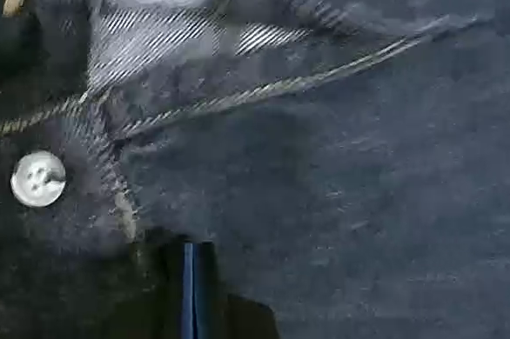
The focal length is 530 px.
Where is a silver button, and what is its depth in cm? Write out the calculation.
Position in the image: (39, 180)
Edge pixels: (38, 150), (38, 208)
Size in pixels = 208 - 150 = 58 px
Actual size ≈ 1.5 cm
Distance = focal length · actual size / size in pixels = 530 · 1.5 / 58 = 13.7 cm
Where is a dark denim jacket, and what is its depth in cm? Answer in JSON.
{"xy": [359, 171], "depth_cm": 14.5}
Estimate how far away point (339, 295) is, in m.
0.14
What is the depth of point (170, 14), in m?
0.14
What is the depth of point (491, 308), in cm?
15.4
